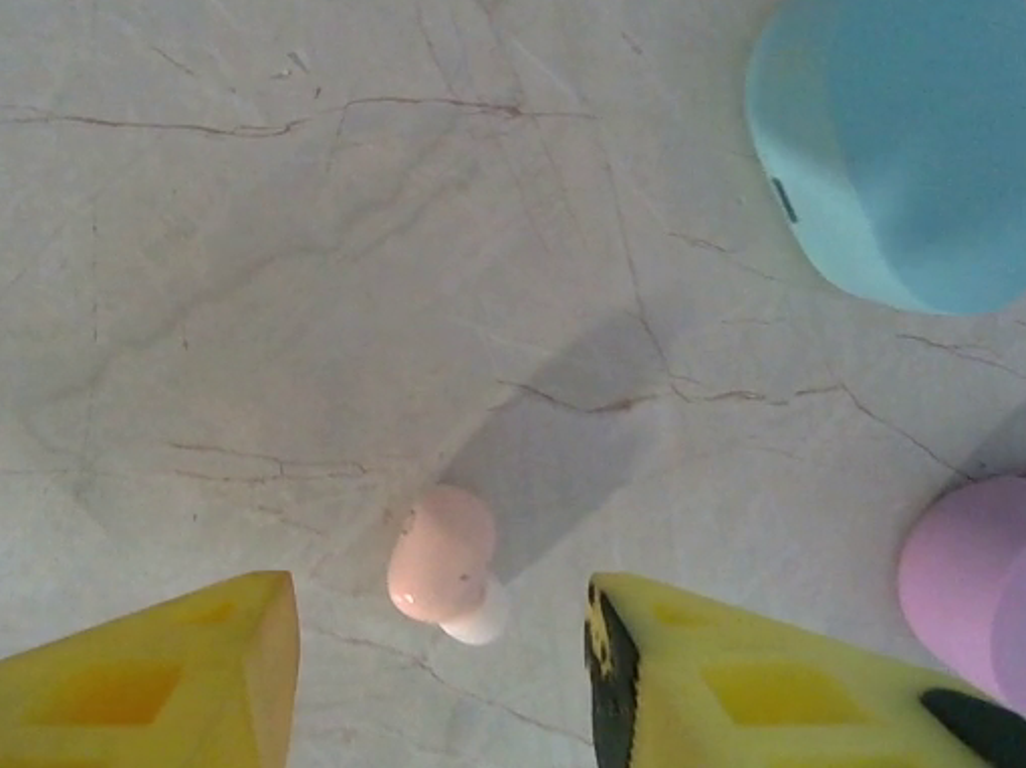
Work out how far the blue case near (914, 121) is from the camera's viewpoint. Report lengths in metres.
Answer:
Roughly 0.117 metres.
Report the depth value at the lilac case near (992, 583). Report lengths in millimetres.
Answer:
Roughly 138 millimetres.
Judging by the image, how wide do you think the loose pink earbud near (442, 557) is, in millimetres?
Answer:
Roughly 19 millimetres.
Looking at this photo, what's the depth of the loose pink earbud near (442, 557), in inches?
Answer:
Roughly 4.8 inches.
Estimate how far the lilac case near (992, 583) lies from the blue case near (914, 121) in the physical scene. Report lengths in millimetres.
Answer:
Roughly 83 millimetres.
